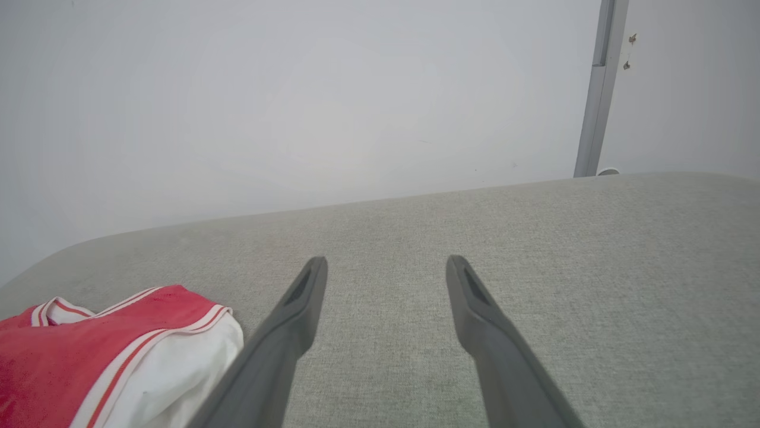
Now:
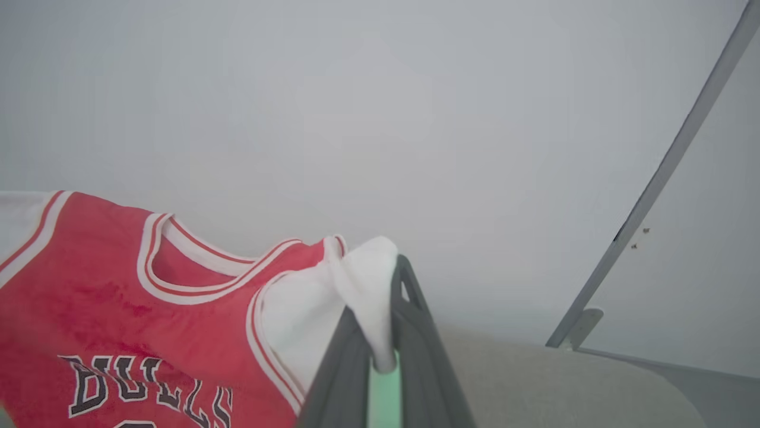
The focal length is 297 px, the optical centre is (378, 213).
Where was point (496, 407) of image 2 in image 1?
[507, 210]
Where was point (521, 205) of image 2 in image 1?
[482, 29]
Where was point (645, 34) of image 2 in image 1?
out of view
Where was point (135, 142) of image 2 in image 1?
[75, 94]
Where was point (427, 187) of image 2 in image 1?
[377, 40]
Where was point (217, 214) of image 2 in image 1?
[174, 159]
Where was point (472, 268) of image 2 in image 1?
[455, 136]
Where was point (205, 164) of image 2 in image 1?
[147, 95]
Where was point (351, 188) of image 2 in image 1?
[300, 71]
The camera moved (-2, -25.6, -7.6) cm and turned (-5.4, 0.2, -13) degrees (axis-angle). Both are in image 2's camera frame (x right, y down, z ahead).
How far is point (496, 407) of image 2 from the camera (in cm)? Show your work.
Match in image 1: (507, 210)
Lens distortion: small
With the camera's turn undone = (507, 210) rotated by (5.4, -0.2, 13) degrees = (506, 211)
Disparity in y = 211 - 407 = -196 px
Pixels from centre = 211 - 213 = -2 px
Depth = (focal length * move down - pixels from centre * move ahead) / disparity = (297 * (-25.6) - (-2) * (-7.6)) / (-196) = (-7603.2 - 15.2) / (-196) = -7618.4 / (-196) = 38.9 cm
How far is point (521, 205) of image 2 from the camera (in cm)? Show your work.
Match in image 1: (482, 29)
Lens distortion: small
With the camera's turn undone = (482, 29) rotated by (5.4, -0.2, 13) degrees = (532, 19)
Disparity in y = 19 - 205 = -186 px
Pixels from centre = 19 - 213 = -194 px
Depth = (focal length * move down - pixels from centre * move ahead) / disparity = (297 * (-25.6) - (-194) * (-7.6)) / (-186) = (-7603.2 - 1474.4) / (-186) = -9077.6 / (-186) = 48.8 cm
